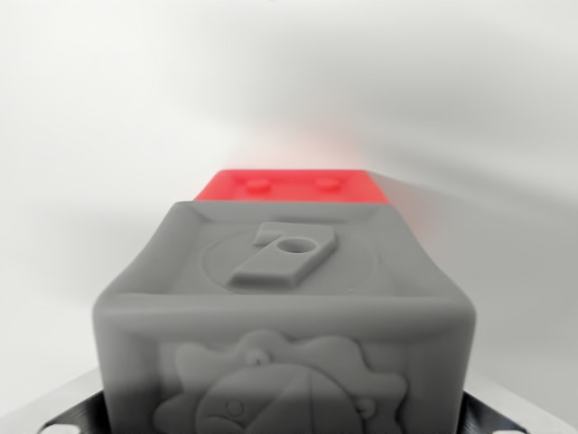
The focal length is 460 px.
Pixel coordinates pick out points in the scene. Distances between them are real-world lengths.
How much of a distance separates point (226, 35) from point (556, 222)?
13.3 cm

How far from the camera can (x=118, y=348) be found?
69 millimetres

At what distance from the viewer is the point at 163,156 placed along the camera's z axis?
0.160 m

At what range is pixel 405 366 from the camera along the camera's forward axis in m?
0.071

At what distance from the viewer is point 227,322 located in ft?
0.219

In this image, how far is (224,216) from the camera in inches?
3.94

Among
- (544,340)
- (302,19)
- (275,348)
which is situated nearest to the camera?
(275,348)

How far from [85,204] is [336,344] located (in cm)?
12.9

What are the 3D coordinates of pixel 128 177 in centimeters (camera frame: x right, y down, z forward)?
(-5.9, -1.4, 16.2)

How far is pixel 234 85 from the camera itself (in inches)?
6.05

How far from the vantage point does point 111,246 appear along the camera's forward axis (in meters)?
0.170

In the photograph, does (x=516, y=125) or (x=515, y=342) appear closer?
(x=516, y=125)

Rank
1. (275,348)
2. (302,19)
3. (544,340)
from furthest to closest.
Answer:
(544,340), (302,19), (275,348)

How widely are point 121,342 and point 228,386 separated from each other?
0.057 ft

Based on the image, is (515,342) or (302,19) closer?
(302,19)

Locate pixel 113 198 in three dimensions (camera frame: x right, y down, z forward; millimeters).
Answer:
(-66, -7, 165)

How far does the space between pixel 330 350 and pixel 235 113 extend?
0.107m

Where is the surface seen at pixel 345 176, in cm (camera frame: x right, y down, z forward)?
(1.7, -1.4, 15.5)

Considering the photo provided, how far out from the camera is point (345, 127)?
0.158 m

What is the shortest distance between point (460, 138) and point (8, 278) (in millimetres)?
173

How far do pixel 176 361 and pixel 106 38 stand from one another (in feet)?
0.398

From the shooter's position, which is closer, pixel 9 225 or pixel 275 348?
pixel 275 348

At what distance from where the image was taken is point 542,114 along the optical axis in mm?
157
